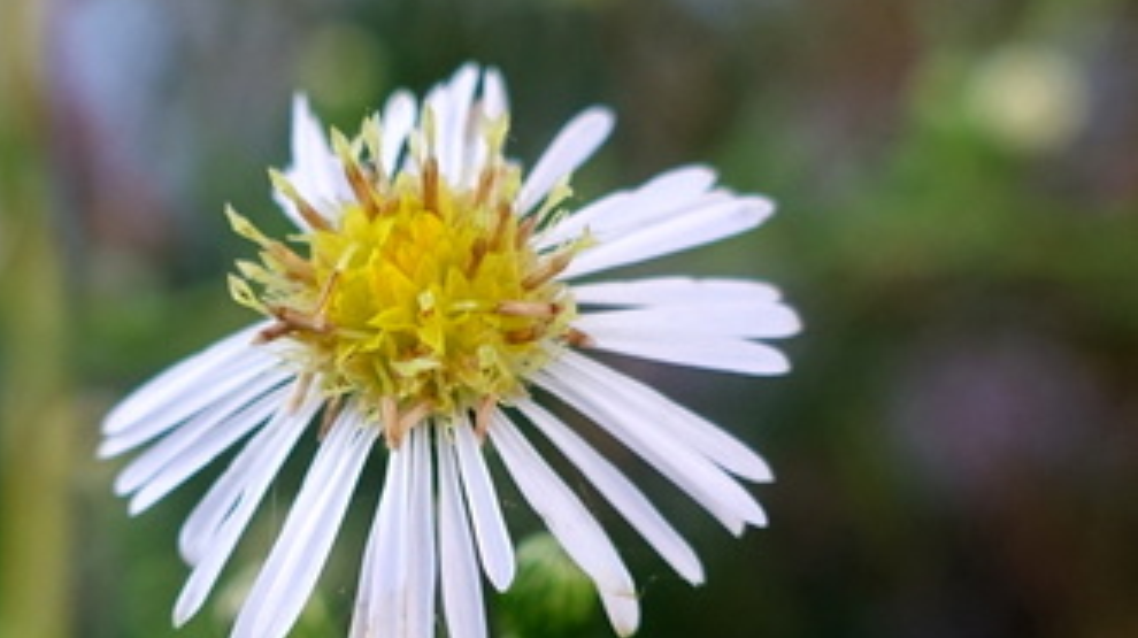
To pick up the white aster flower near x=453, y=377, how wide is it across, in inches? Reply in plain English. The white aster flower near x=453, y=377: about 0.7 inches.
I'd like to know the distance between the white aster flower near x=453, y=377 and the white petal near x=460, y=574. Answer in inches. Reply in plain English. About 0.4 inches, straight-line.
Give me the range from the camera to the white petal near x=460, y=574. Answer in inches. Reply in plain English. Maybe 3.3 inches.
